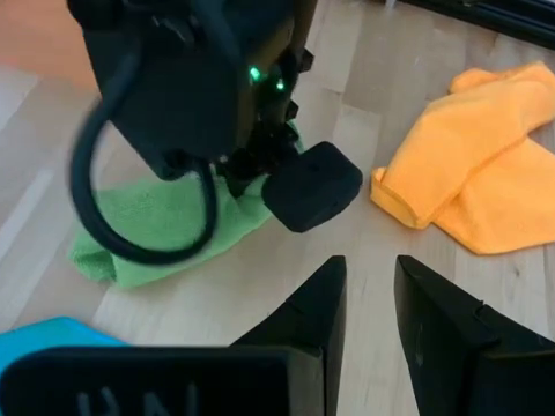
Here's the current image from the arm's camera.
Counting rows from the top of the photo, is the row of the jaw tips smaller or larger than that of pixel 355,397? The row number is smaller for the jaw tips.
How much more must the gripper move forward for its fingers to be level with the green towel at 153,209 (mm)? The forward distance from the fingertips along the approach axis to the green towel at 153,209 is 202 mm.
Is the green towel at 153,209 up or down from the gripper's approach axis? In the gripper's own frame, the vertical direction toward the green towel at 153,209 is down.
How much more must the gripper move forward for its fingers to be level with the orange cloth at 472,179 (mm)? The forward distance from the fingertips along the approach axis to the orange cloth at 472,179 is 260 mm.
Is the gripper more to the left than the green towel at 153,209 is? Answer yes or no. No.
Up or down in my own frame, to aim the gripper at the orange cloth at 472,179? To aim directly at the orange cloth at 472,179, the end effector must shift, in its own frame, down.
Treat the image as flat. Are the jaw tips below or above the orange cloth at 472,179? In the image, the jaw tips are below the orange cloth at 472,179.
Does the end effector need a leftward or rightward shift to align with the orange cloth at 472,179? The side of the gripper that the orange cloth at 472,179 is on is the right.
